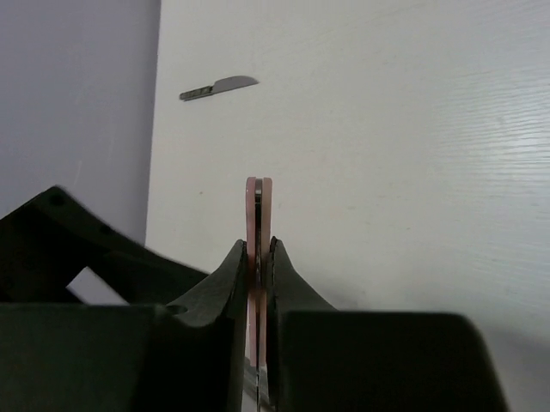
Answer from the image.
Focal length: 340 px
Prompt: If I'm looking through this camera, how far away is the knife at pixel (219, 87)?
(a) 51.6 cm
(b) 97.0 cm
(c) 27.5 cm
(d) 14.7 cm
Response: a

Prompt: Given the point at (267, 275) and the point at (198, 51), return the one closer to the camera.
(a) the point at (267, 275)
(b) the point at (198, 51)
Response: a

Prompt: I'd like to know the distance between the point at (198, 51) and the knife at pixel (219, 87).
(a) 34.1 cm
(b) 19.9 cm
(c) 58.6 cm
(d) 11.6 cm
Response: d

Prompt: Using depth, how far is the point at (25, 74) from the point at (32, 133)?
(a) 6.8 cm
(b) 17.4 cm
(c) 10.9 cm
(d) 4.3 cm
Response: c

